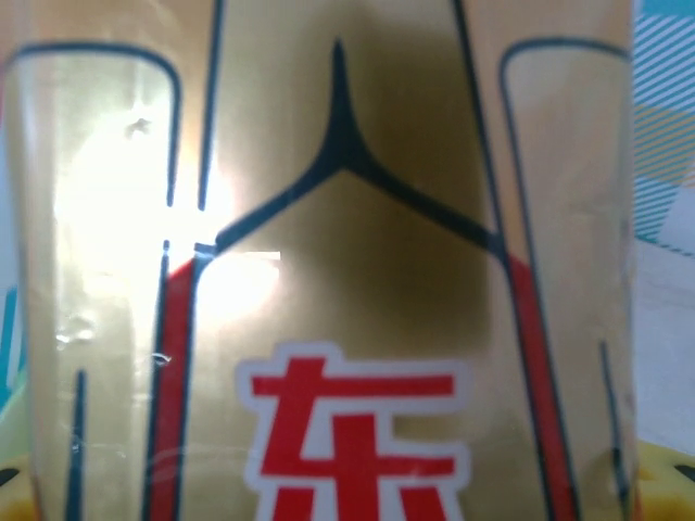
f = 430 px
the surface at (x=668, y=309) distance from lens: 46.5cm
the surface at (x=684, y=166) distance from lens: 45.6cm
farther from lens, the surface at (x=678, y=65) or the surface at (x=634, y=181): The surface at (x=634, y=181)
camera depth of the surface at (x=653, y=148): 46.6cm
the surface at (x=666, y=323) depth from viewpoint: 45.6cm
measured depth of the surface at (x=682, y=344): 43.8cm
